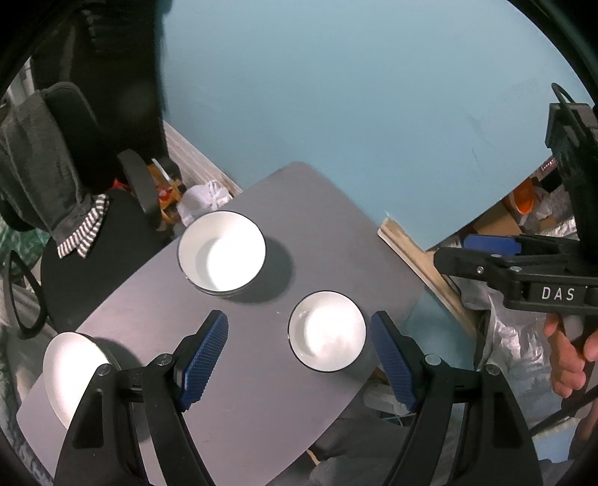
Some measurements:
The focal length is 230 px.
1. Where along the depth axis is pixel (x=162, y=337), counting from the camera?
26.9 cm
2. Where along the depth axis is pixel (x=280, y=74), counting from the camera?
33.6 cm
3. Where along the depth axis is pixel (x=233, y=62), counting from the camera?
36.8 cm
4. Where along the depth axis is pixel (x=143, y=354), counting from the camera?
24.9 cm
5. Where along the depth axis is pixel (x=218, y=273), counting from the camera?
32.2 cm
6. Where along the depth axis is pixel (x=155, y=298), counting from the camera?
28.8 cm
